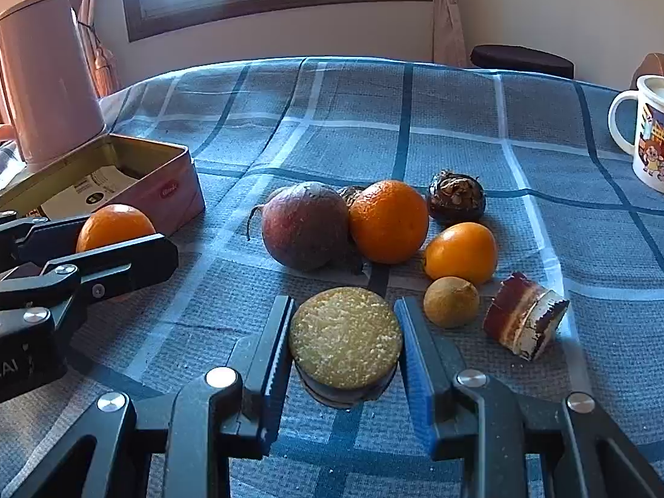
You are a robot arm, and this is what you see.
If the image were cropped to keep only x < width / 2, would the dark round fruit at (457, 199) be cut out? yes
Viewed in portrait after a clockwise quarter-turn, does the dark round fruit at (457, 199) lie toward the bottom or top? bottom
